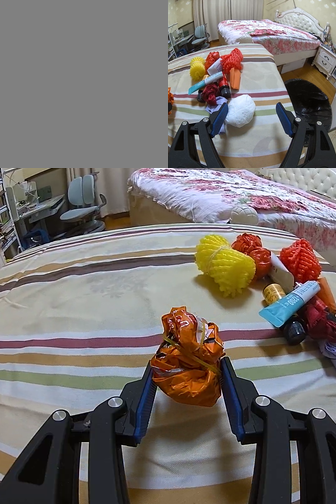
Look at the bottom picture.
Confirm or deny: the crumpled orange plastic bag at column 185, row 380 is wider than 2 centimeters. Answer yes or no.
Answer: yes
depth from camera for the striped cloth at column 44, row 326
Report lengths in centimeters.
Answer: 18 centimeters from the camera.
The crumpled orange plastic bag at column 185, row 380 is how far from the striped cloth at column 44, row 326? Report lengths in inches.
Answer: I get 7 inches.
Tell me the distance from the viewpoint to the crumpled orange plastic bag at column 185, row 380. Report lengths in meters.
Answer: Its depth is about 0.10 meters.
